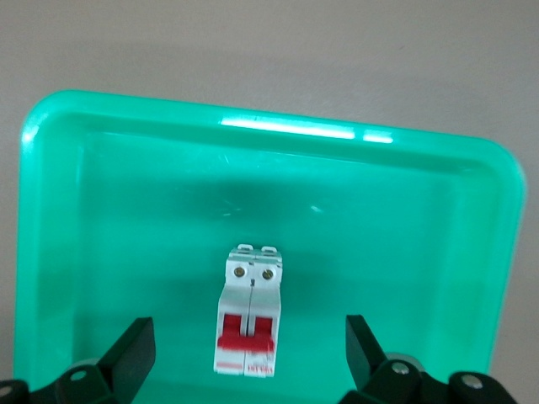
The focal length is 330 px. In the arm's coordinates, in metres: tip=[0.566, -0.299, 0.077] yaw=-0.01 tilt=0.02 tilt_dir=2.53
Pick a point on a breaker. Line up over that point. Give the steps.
Breaker: at (248, 323)
Where the gripper would land: (252, 303)
Error right in the picture ≈ -0.002 m
Error up in the picture ≈ -0.011 m
Picture right, in the arm's axes = (cos(yaw), sin(yaw)) = (cos(-0.01), sin(-0.01)) = (1.000, -0.010)
Picture up, in the arm's axes = (-sin(yaw), cos(yaw)) = (0.010, 1.000)
Move = error right · picture right + error up · picture up = -0.002 · (1.000, -0.010) + (-0.011) · (0.010, 1.000) = (-0.002, -0.011) m
Target = tip + move = (0.566, -0.299) + (-0.002, -0.011) = (0.564, -0.310) m
Distance to move = √((-0.002)² + (-0.011)²) = 0.011 m
Lined up already (within 0.02 m)? 0.011 < 0.02, so yes
